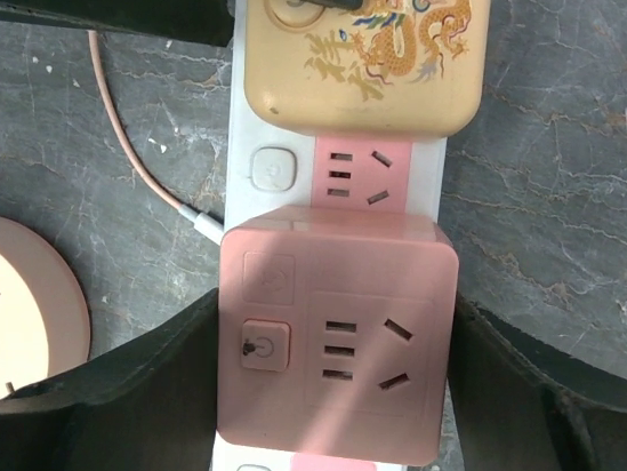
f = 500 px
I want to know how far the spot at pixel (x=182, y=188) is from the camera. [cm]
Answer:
Roughly 21.8 cm
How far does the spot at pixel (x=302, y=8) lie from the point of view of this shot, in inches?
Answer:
Roughly 4.6 in
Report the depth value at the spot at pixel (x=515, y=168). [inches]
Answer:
Roughly 7.6 in
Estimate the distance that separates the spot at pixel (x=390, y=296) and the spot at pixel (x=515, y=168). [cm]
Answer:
Roughly 10.7 cm
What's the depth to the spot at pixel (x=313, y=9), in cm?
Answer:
Roughly 11.6 cm
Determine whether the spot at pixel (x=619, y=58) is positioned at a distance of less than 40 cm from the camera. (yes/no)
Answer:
Yes
